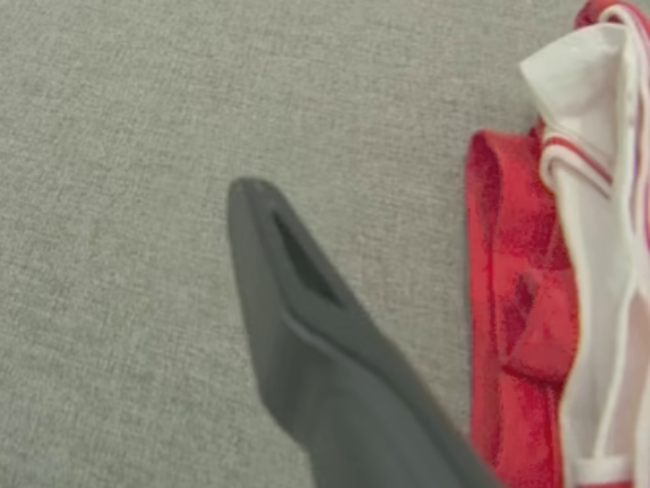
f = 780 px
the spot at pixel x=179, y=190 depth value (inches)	8.3
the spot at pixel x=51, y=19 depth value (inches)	9.7
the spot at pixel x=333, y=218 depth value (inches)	8.5
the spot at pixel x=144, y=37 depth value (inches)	9.8
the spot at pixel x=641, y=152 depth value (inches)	8.0
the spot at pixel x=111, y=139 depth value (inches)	8.5
